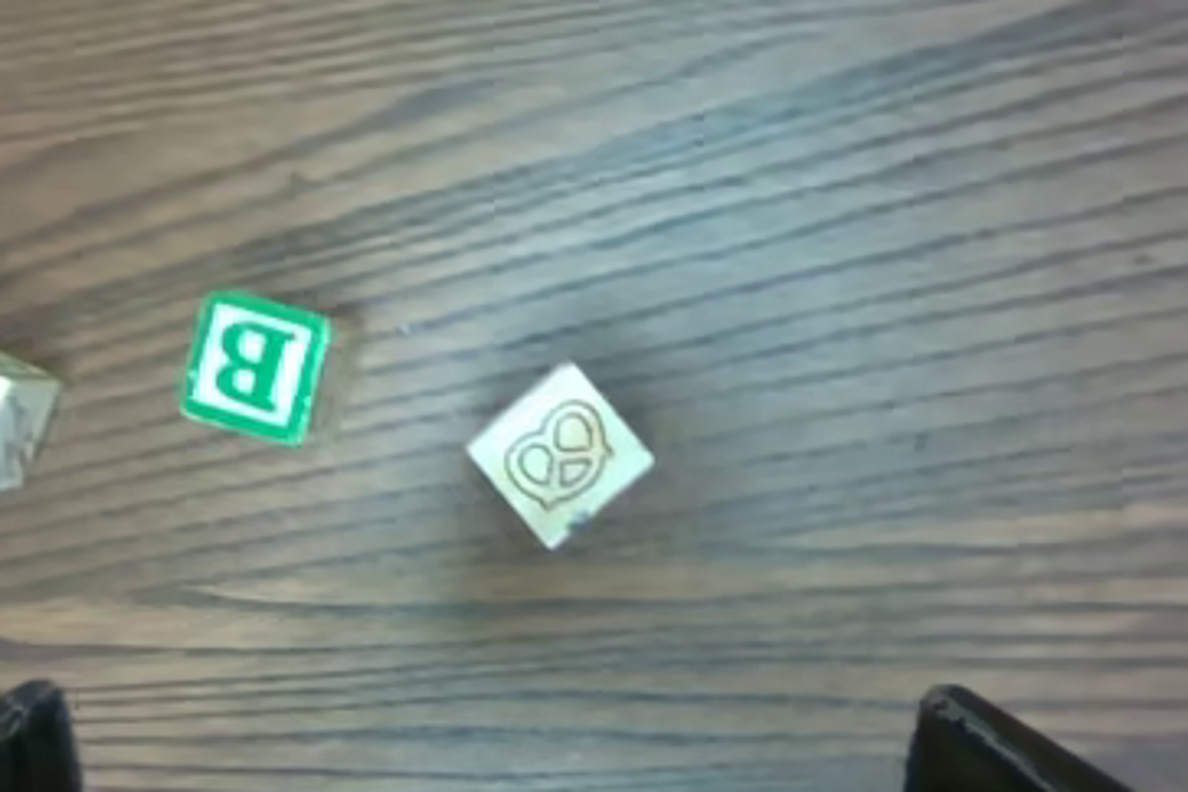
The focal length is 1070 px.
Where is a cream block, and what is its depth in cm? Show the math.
Pixel: (561, 453)
Edges: (514, 400), (604, 508)
Span in the image = √((604 − 514)² + (508 − 400)²) = 141 px
True span ≈ 3.0 cm
Depth = focal length × true span ÷ span in the image = 1070 × 3.0 ÷ 141 = 22.8 cm
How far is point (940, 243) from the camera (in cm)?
24.9
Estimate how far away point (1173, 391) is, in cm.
24.1
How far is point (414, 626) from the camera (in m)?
0.261
